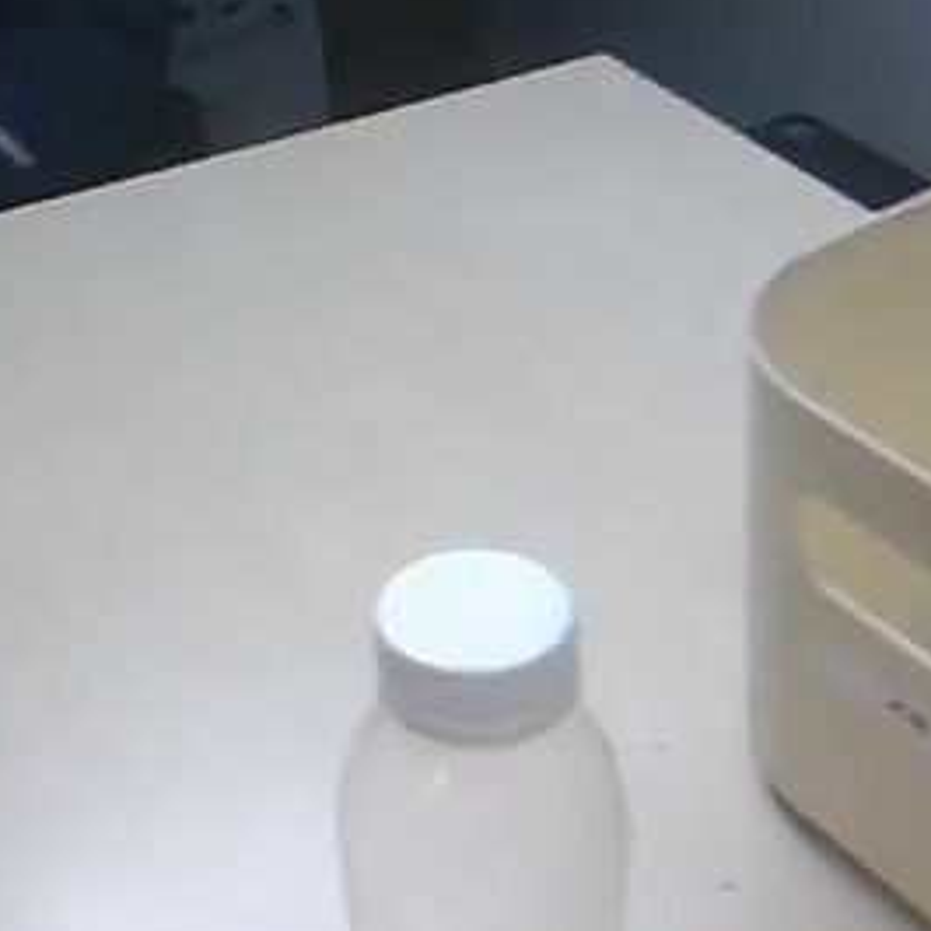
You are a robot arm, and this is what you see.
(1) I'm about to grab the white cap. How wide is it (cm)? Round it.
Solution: 4 centimeters
